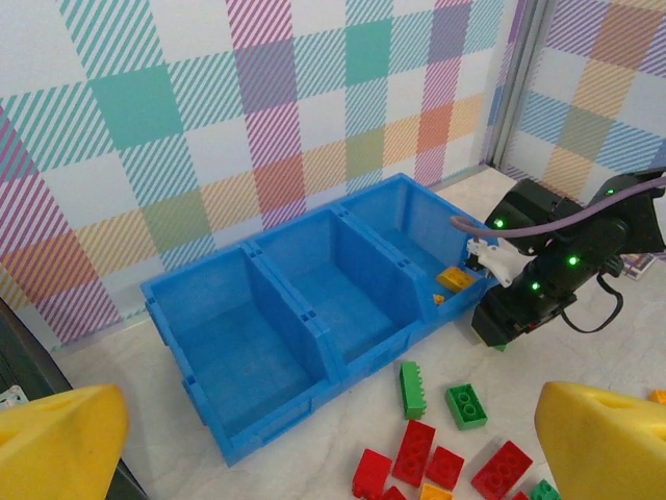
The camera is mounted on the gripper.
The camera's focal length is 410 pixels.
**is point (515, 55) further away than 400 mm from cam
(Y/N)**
Y

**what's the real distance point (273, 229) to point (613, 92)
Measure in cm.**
about 66 cm

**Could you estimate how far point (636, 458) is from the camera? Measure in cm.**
about 6 cm

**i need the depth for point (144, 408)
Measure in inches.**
about 21 in

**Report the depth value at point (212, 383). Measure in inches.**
about 21 in

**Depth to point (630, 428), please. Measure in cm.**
about 7 cm

